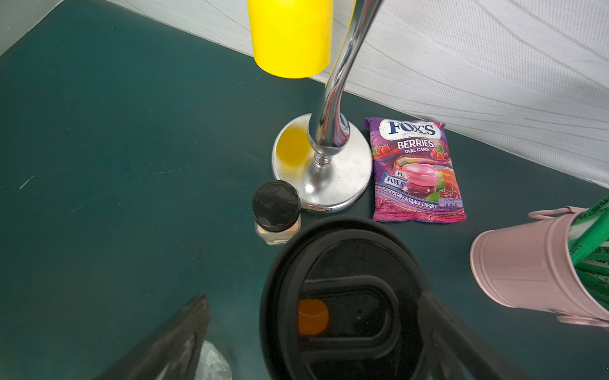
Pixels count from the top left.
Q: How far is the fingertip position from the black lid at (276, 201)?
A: 108 millimeters
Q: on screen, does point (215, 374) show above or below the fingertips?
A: below
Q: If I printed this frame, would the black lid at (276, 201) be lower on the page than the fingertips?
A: no
